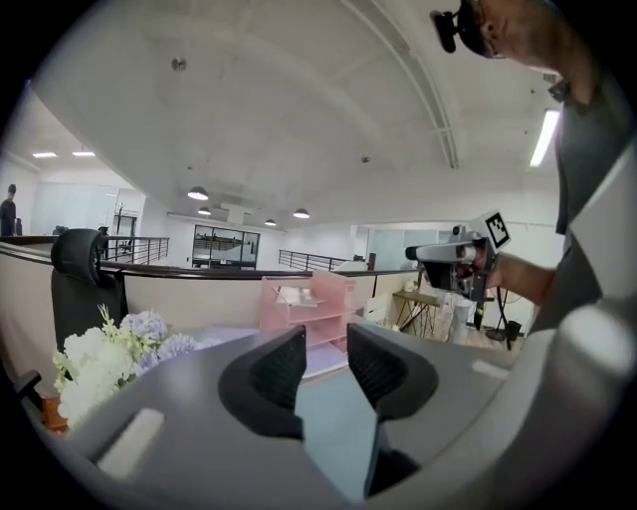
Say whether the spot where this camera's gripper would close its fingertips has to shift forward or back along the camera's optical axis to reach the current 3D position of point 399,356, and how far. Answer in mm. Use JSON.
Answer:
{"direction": "back", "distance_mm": 58}

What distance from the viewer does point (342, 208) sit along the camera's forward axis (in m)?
4.914

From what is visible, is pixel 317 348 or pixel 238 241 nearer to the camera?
pixel 317 348

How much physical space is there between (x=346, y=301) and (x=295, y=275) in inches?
15.22

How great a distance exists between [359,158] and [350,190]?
129.0cm

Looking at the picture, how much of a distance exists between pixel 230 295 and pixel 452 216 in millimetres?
4249

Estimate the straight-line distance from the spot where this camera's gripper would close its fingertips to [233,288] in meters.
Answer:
0.691

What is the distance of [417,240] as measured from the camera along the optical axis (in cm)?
480.5

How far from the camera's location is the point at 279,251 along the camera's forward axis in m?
6.857

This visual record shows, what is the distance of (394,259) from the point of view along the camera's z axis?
202.62 inches

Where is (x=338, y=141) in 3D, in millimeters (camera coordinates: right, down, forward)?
(385, -2460, 2867)

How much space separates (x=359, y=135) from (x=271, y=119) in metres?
1.811

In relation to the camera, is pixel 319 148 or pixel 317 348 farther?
pixel 319 148

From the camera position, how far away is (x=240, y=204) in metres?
5.814

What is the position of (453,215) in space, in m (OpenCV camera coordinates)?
(3.086, -0.866, 2.780)

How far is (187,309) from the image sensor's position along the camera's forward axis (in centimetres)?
50.9

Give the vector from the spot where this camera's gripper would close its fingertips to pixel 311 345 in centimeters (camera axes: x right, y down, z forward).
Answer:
(-3.8, 20.8, 27.1)

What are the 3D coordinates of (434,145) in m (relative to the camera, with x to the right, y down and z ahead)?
(2.441, -2.311, 2.357)

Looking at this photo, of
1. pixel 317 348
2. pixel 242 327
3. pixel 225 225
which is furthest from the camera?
pixel 225 225

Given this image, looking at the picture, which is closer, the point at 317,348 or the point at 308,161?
the point at 317,348

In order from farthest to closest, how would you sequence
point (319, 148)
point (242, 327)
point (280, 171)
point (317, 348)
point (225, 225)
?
point (225, 225) → point (280, 171) → point (319, 148) → point (242, 327) → point (317, 348)

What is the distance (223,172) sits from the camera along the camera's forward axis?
3.838 meters

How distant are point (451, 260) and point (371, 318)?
1.113 metres

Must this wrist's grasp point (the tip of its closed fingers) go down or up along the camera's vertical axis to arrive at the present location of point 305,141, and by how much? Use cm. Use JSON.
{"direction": "up", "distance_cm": 255.6}

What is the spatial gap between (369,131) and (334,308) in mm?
3416

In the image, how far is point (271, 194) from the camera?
559.1cm

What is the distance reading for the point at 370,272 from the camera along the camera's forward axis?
1.507 metres
